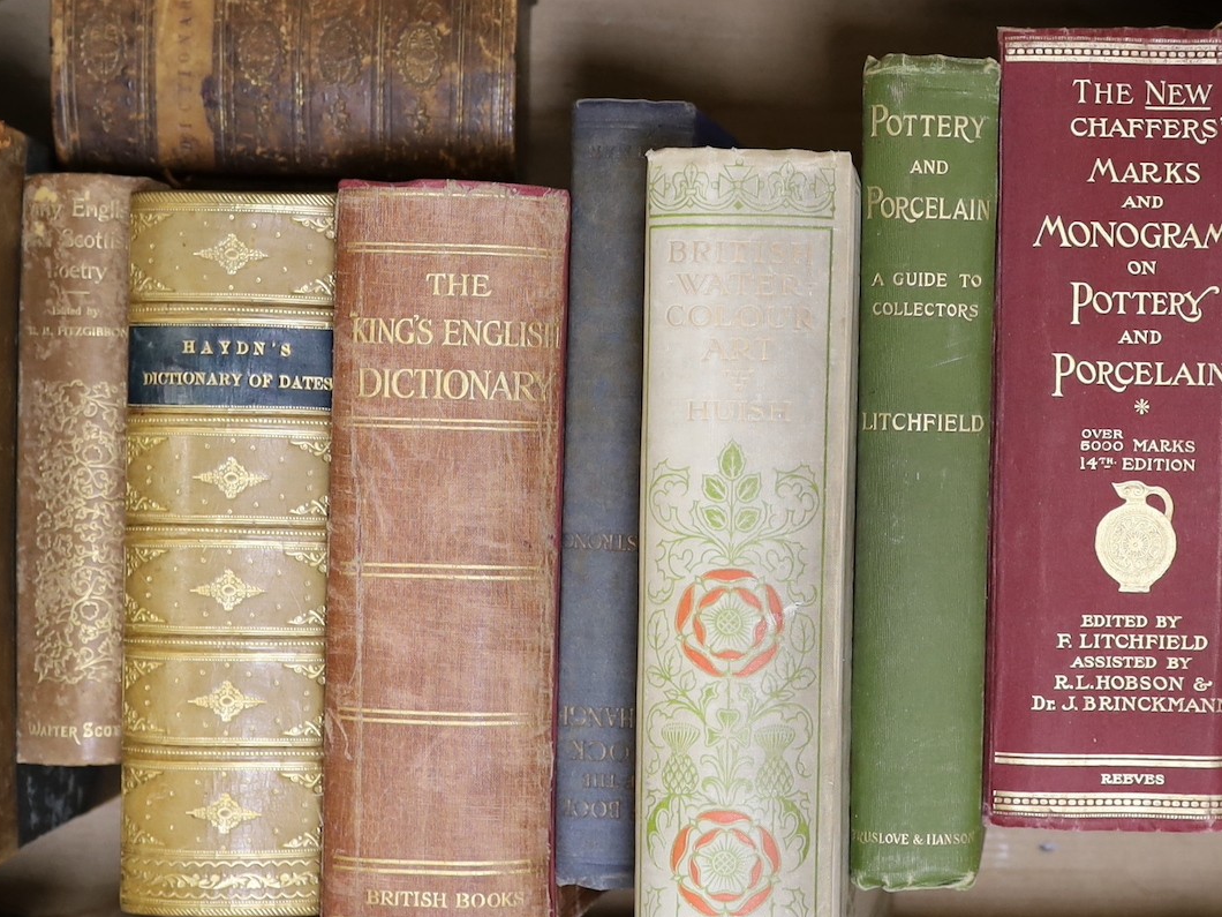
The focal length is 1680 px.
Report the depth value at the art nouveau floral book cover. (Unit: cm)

43.7 centimeters

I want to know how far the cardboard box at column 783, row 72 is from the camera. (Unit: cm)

54.1 centimeters

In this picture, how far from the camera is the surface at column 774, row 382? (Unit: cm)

43.3 centimeters

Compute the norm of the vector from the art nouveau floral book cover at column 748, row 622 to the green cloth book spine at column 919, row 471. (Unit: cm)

6.4 centimeters

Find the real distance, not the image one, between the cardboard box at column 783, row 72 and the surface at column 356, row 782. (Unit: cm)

26.0 centimeters

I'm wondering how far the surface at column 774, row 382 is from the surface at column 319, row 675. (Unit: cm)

15.3 centimeters

